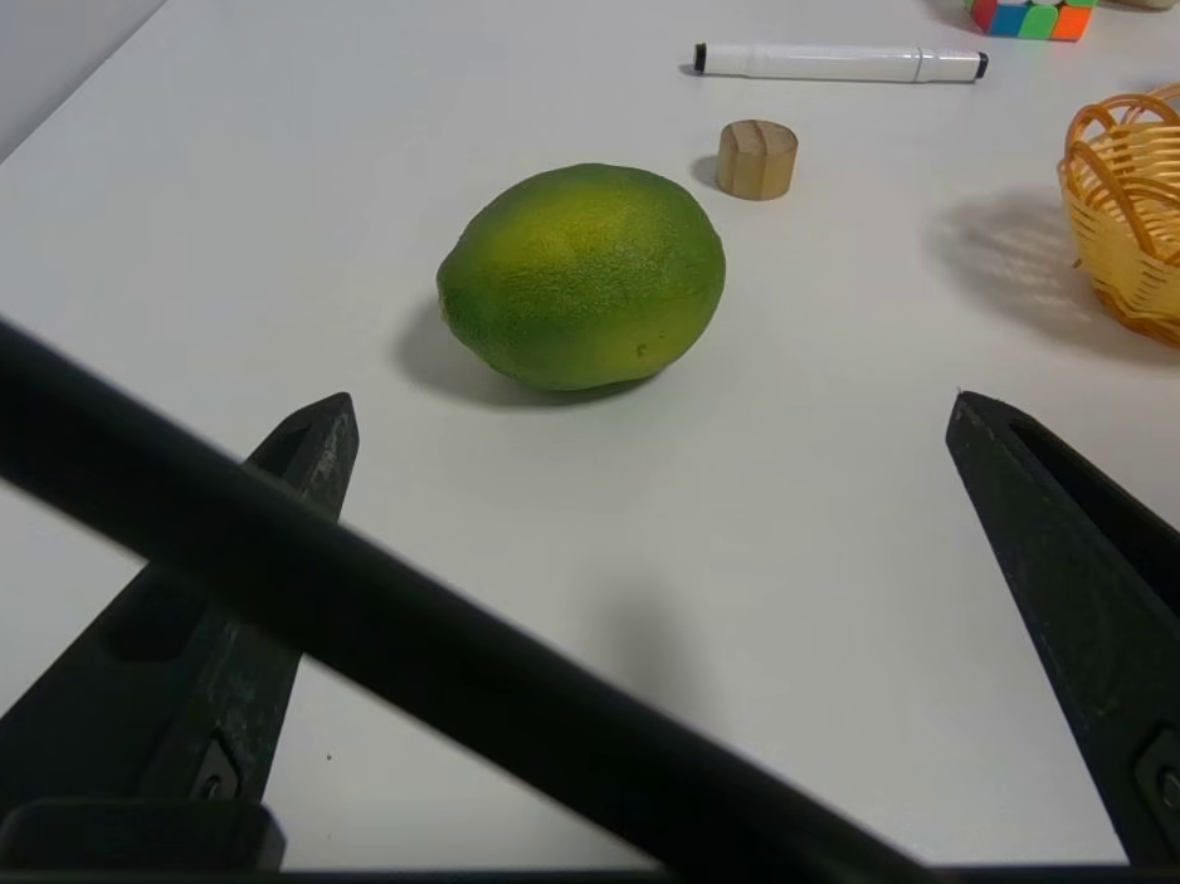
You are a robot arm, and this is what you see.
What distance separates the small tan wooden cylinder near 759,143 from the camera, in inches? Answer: 12.9 in
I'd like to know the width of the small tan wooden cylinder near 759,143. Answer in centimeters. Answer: 3.1 cm
